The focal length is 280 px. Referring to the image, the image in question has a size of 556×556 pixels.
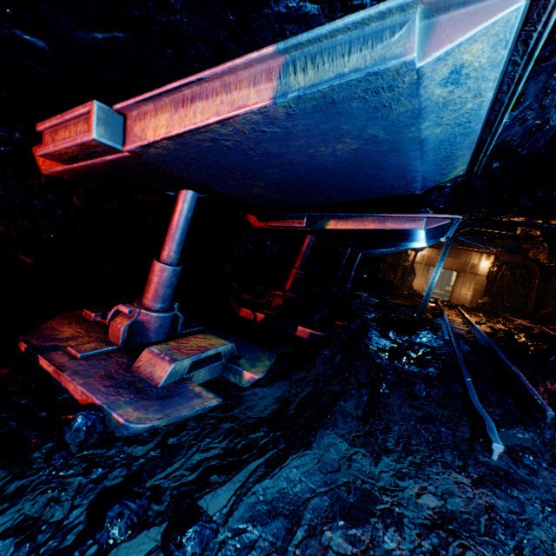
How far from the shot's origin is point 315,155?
64.7 inches

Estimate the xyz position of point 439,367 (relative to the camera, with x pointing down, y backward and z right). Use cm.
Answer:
(145, -448, 260)

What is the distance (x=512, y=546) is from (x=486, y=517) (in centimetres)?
16

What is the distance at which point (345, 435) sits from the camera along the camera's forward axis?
2.19m

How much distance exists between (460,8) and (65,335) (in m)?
3.26

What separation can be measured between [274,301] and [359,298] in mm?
4727

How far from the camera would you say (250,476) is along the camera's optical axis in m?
1.58

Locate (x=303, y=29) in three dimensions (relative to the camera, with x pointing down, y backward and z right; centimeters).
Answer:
(-103, -115, 11)

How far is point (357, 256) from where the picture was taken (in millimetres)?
9359

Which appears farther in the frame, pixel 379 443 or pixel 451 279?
pixel 451 279

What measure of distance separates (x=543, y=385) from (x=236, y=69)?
623 centimetres

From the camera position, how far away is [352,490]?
169 cm

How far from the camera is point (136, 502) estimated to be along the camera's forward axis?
1239mm

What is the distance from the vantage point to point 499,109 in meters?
1.39

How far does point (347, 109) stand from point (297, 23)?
0.38 meters

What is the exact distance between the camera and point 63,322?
9.00 ft

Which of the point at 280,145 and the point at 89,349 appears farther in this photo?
the point at 89,349

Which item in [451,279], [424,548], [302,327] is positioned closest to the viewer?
[424,548]

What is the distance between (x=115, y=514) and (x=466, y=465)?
2.40 meters

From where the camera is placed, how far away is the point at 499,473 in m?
2.16

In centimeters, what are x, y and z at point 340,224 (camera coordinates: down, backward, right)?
(-77, -400, 89)

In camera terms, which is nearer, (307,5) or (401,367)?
(307,5)

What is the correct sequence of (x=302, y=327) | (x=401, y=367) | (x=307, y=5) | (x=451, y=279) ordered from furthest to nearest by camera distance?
(x=451, y=279)
(x=302, y=327)
(x=401, y=367)
(x=307, y=5)
